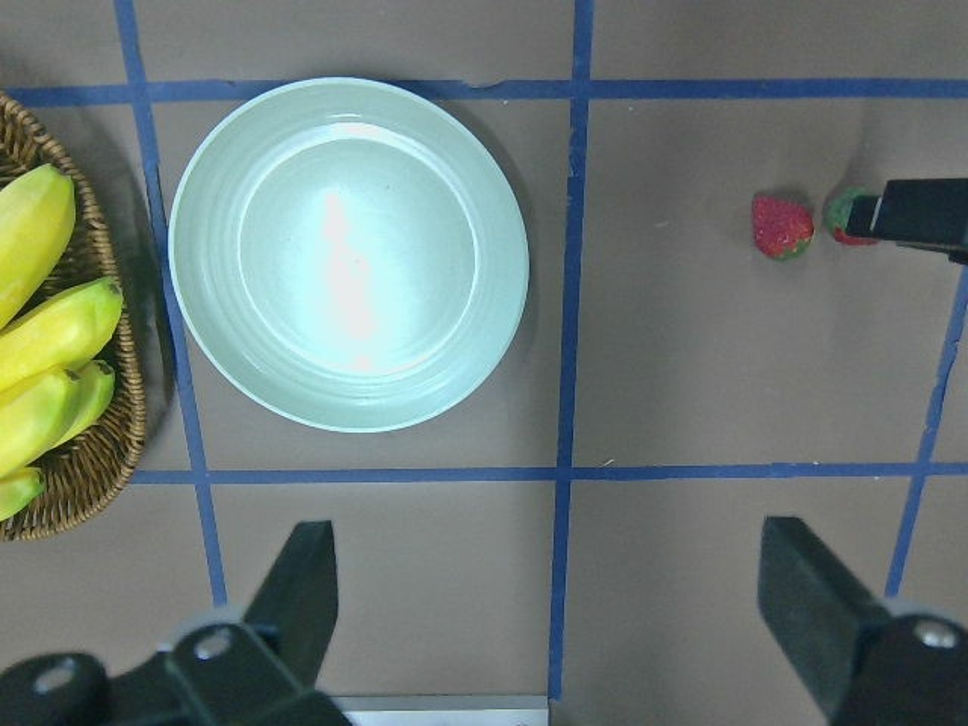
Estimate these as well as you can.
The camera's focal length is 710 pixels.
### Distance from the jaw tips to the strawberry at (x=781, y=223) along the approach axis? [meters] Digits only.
0.249

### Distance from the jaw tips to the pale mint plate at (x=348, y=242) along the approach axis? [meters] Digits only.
0.259

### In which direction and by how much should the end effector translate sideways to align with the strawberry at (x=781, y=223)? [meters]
right by 0.138

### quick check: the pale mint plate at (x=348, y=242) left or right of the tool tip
left

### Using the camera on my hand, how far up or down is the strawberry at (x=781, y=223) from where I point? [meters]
up by 0.065

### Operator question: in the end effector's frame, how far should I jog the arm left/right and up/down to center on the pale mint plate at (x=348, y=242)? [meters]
left by 0.101 / up by 0.054

